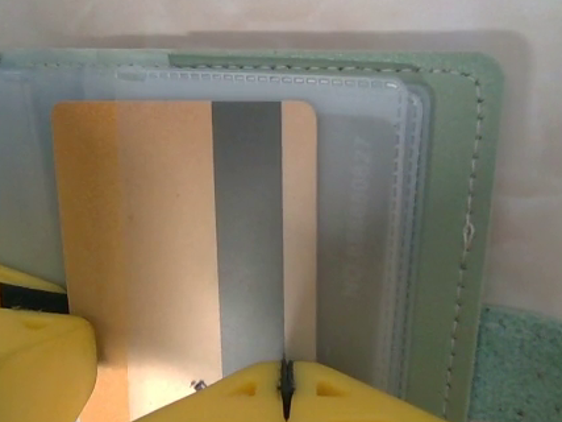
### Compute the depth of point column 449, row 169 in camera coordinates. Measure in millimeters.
Approximately 83 millimeters.

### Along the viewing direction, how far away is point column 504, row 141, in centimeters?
8.3 centimeters or so.

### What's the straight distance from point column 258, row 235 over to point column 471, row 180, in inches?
~1.5 inches

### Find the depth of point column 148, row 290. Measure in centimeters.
I'd say 10.1 centimeters.

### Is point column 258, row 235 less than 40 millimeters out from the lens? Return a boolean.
False

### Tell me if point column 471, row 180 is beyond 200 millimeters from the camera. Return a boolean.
False

